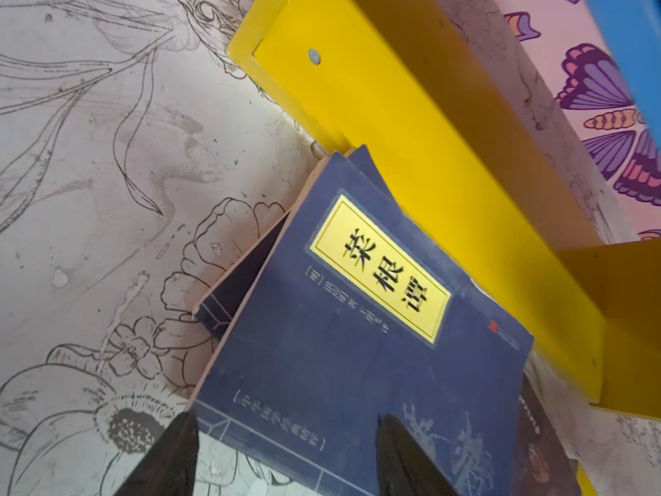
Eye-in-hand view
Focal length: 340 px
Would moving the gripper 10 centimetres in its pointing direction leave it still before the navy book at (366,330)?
no

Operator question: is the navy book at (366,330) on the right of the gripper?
yes

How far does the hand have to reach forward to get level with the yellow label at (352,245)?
89 millimetres more.

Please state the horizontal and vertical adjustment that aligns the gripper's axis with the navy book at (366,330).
Move 43 millimetres right and 27 millimetres down.

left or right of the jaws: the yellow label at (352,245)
That's right.

